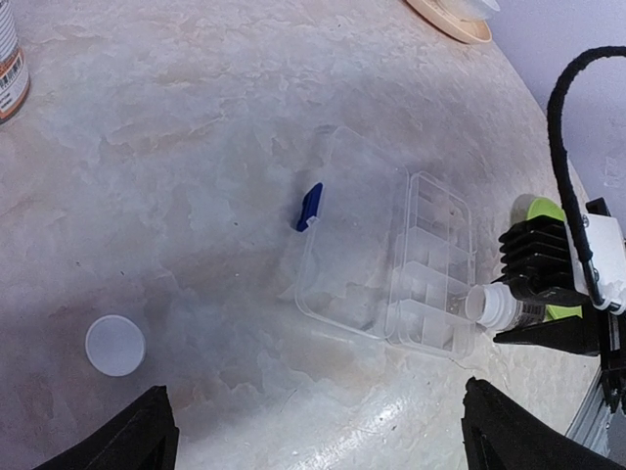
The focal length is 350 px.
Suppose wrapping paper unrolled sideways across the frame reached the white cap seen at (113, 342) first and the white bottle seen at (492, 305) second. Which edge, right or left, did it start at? left
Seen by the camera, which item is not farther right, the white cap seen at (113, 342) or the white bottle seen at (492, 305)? the white cap
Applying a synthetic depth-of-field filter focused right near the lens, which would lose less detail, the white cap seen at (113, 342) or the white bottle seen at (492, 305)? the white cap
